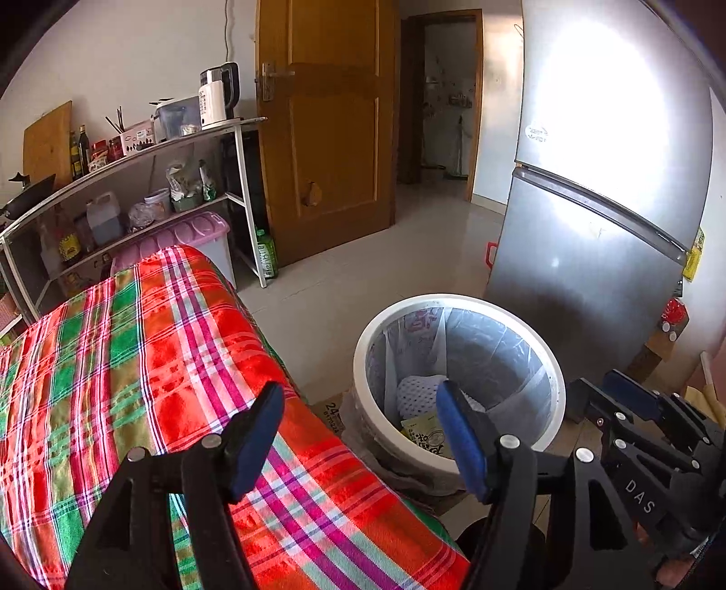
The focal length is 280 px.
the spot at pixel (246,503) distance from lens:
130 millimeters.
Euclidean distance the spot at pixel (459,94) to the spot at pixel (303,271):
3164 millimeters.
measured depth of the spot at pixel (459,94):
2508 millimeters.
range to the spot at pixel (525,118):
426 millimeters.
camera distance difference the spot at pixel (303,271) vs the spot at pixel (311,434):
1123 millimeters.
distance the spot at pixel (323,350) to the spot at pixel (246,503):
800 millimeters.
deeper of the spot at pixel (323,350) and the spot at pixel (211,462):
The spot at pixel (323,350).
